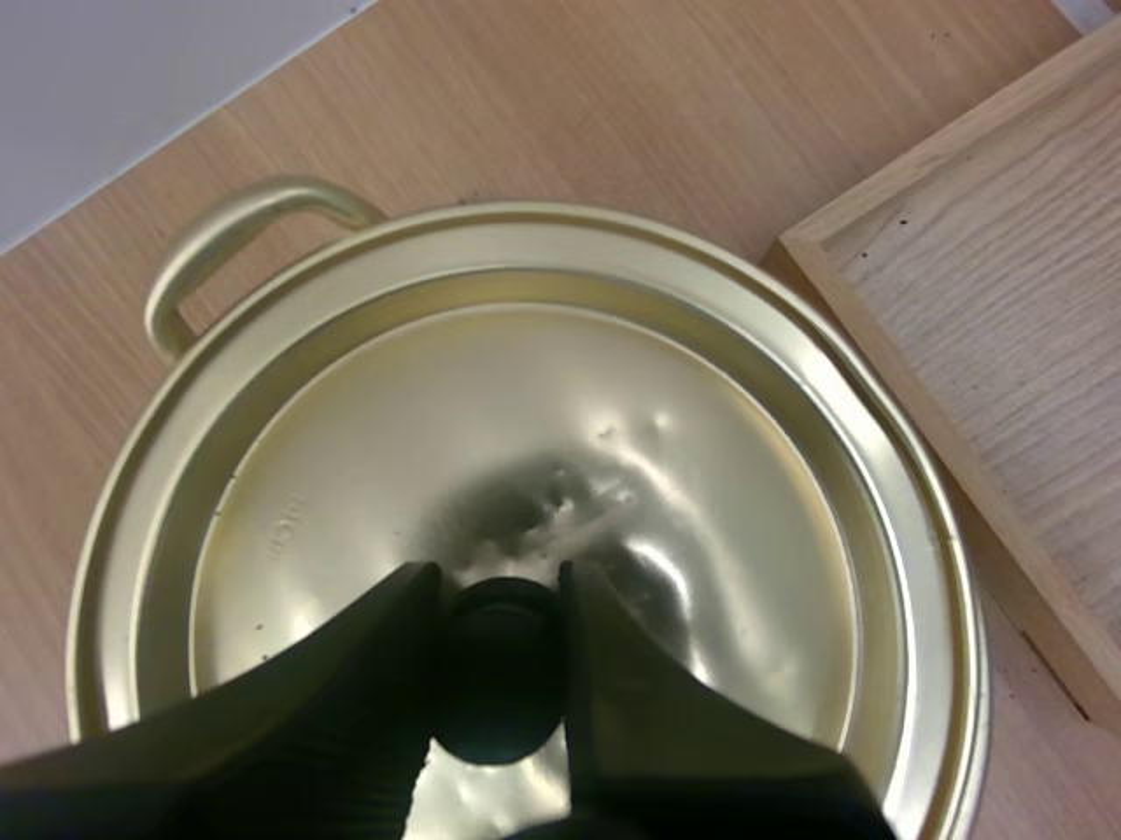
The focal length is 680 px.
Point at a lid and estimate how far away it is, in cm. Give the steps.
Position in the image: (493, 389)
Opposite edges: (128, 445), (960, 549)
Size in pixels = √((960 − 128)² + (549 − 445)²) = 838 px
Actual size ≈ 16.2 cm
Depth = focal length × actual size ÷ size in pixels = 680 × 16.2 ÷ 838 = 13.1 cm
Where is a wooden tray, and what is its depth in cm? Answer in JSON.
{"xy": [967, 263], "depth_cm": 19.7}
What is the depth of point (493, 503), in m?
0.14
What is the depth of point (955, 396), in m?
0.19
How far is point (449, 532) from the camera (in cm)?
14.2
